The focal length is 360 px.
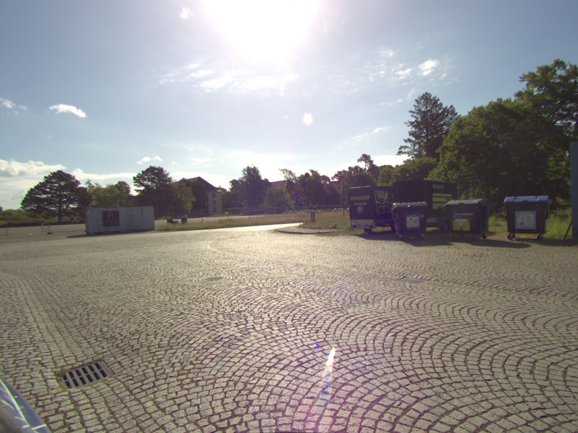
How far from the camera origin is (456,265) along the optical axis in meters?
7.96

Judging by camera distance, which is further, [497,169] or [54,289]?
[497,169]

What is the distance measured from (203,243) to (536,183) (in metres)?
28.3

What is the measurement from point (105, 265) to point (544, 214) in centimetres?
1382

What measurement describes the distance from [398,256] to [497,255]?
2392 mm

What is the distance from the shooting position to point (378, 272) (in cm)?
792

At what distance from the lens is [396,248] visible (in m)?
11.1

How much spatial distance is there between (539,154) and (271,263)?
29.4 m

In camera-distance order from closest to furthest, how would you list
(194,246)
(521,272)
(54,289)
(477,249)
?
(521,272) < (54,289) < (477,249) < (194,246)

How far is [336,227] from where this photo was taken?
22.1m

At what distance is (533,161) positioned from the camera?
101ft

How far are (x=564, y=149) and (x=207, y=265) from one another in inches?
1525

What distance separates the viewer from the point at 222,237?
2111cm

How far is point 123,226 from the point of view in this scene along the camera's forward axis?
36.9 m

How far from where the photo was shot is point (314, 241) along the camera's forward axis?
1460cm

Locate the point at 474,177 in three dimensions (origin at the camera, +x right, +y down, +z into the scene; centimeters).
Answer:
(1867, -380, 3575)

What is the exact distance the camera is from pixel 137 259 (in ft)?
39.1

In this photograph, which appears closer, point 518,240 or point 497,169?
point 518,240

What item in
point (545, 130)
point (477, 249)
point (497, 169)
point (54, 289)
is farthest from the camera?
point (497, 169)

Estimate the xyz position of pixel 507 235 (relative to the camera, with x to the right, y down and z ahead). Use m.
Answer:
(7.57, 0.65, 12.33)

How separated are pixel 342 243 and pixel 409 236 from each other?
3.02m

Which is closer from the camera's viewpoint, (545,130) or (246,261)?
(246,261)

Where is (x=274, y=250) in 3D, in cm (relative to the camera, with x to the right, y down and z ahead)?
(-51, 117, 1288)
